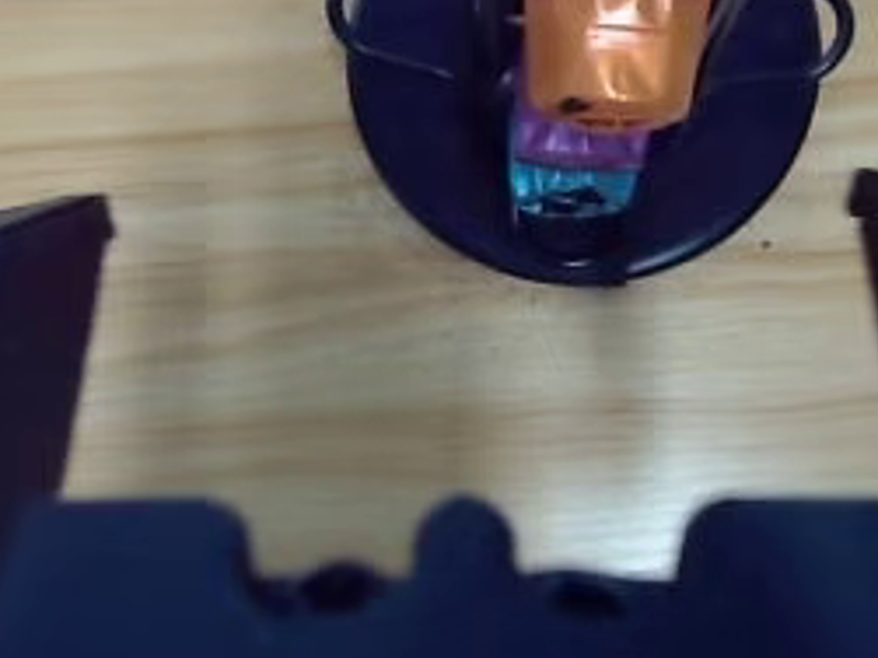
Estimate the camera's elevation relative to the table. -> It's 240 mm up.
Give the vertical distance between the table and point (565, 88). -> It's 88 mm up.
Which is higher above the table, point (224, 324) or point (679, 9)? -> Point (679, 9) is higher.
